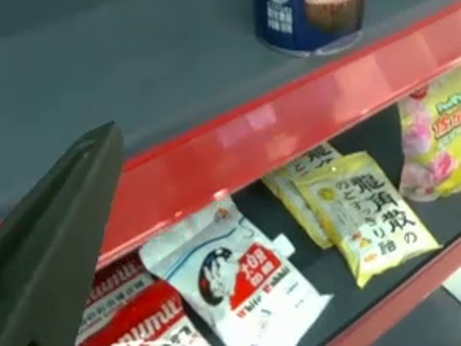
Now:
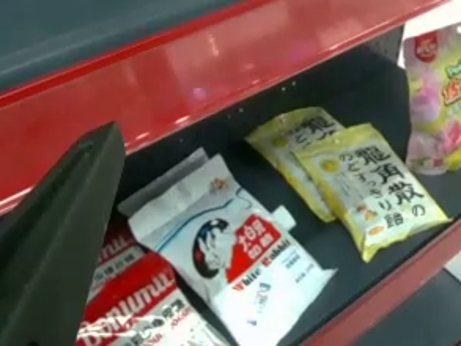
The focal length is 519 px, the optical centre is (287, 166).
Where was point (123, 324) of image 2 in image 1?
out of view
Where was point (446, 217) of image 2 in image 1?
[436, 244]
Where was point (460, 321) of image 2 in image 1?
[454, 336]
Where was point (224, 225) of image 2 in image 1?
[228, 254]
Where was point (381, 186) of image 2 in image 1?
[375, 214]
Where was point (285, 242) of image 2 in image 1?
[285, 270]
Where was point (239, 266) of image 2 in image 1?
[242, 293]
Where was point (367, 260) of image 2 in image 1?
[361, 286]
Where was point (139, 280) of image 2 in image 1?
[149, 307]
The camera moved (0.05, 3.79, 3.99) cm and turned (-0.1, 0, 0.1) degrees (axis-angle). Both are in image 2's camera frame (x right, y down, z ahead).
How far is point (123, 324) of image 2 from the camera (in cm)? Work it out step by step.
Match in image 1: out of view, so can't triangulate
Depth: about 50.2 cm
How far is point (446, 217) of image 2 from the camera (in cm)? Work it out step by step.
Match in image 1: (436, 244)
Lens distortion: small
Corrected for the turn = (436, 244) rotated by (0.1, 0, -0.1) degrees = (436, 243)
Parallax in y = 243 - 217 = 26 px
Pixels from centre = 243 - 166 = 77 px
Depth = (focal length * move down - pixels from centre * move ahead) / parallax = (519 * 3.79 - 77 * 3.99) / 26 = (1967.01 - 307.23) / 26 = 1659.78 / 26 = 63.8 cm
